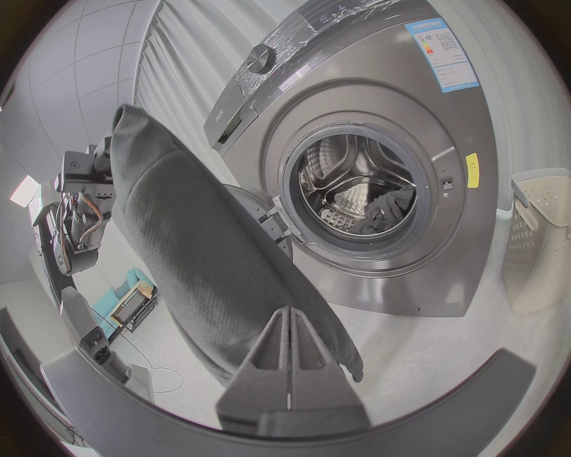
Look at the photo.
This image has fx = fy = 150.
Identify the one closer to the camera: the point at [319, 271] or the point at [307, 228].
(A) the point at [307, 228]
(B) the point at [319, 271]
A
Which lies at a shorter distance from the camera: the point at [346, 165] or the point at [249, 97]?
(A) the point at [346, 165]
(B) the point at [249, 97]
B
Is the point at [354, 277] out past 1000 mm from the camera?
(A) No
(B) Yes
A
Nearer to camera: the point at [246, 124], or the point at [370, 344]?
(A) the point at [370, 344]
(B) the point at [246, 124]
B
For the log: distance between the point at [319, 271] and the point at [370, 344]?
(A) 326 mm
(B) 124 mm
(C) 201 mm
A
